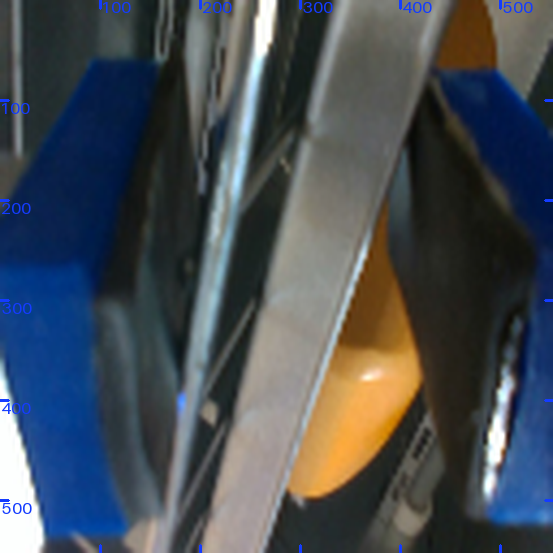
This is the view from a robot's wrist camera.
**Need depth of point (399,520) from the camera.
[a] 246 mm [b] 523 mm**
a

